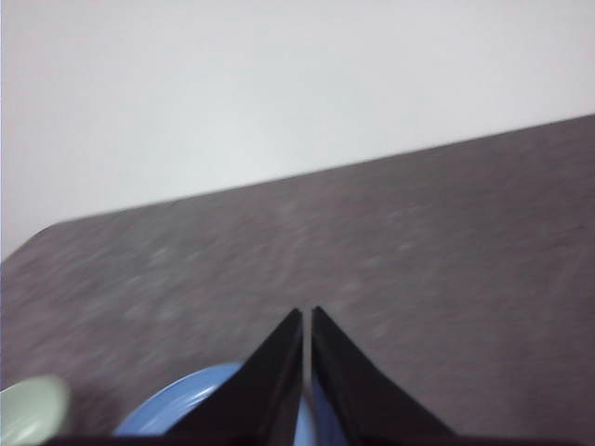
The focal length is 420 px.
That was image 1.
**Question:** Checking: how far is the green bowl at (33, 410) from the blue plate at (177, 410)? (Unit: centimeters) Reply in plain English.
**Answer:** They're about 16.8cm apart.

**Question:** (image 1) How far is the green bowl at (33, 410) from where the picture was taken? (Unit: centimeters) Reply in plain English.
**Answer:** Looks like 44.1cm.

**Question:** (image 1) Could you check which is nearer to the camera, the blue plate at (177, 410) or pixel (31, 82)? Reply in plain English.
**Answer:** The blue plate at (177, 410), by the look of it.

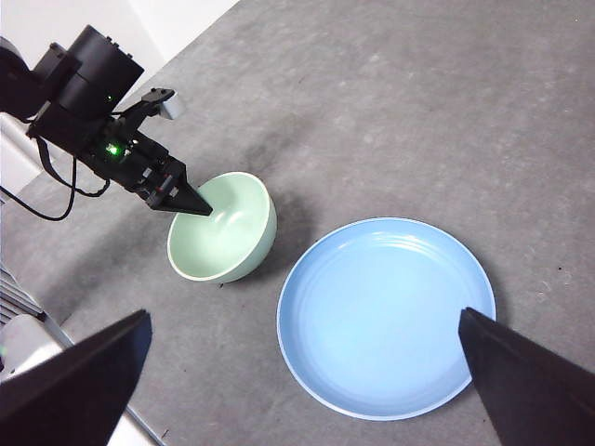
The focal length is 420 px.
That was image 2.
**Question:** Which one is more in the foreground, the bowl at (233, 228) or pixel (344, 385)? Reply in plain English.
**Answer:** Pixel (344, 385) is the nearer one.

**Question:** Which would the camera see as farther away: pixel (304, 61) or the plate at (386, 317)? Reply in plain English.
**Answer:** Pixel (304, 61).

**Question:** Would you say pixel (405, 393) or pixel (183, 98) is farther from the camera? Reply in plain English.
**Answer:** pixel (183, 98)

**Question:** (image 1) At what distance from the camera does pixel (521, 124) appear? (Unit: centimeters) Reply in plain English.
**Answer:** 67.8cm.

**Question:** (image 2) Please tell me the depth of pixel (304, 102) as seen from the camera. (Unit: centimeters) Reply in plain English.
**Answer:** Looks like 65.1cm.

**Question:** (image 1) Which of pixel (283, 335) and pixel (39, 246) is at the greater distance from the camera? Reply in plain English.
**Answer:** I'd go with pixel (39, 246).

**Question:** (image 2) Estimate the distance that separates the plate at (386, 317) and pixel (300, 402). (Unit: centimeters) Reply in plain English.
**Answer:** About 11.1cm, straight-line.

